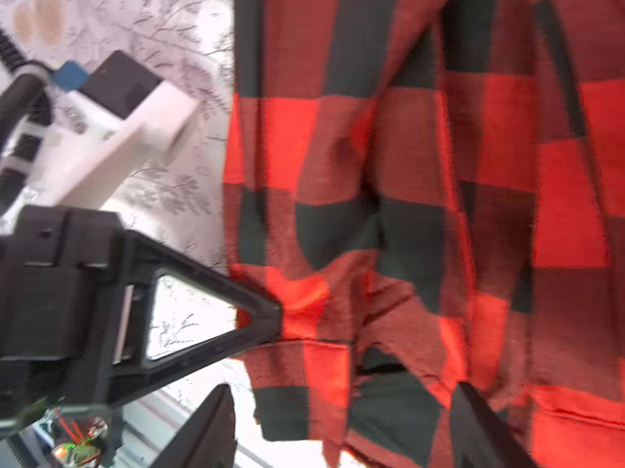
the spot at pixel (11,98) vs the spot at pixel (595,189) closest = the spot at pixel (595,189)
proximity winner the spot at pixel (510,163) vs the spot at pixel (318,293) = the spot at pixel (510,163)
nearer the camera, the spot at pixel (140,437) or the spot at pixel (279,393) = the spot at pixel (279,393)
estimated depth of the spot at pixel (343,115) = 130 millimeters
measured distance the spot at pixel (595,189) to the spot at pixel (510,163) = 26 millimeters
d(the spot at pixel (11,98), the spot at pixel (279,393)) = 153 millimeters
estimated 3D distance, the spot at pixel (318,293) to the spot at pixel (140,437) = 227 millimeters
